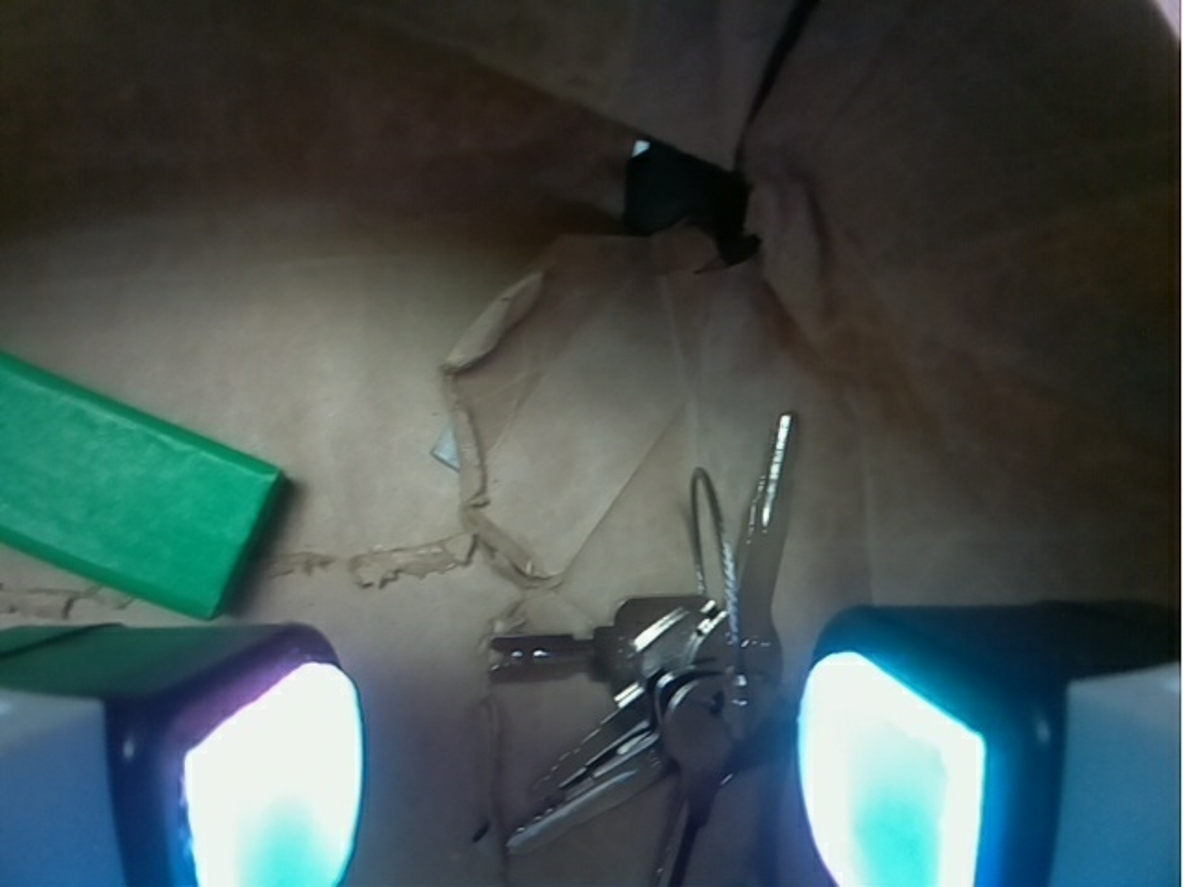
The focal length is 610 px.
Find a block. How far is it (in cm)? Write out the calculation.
Pixel: (121, 498)
Opposite edges: (77, 572), (143, 413)
Apparent size = √((143 - 77)² + (572 - 413)²) = 172 px
Real size ≈ 2.9 cm
Depth = focal length · real size / apparent size = 610 · 2.9 / 172 = 10.3 cm
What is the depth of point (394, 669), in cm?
12.0
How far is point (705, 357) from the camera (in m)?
0.134
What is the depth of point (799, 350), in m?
0.127
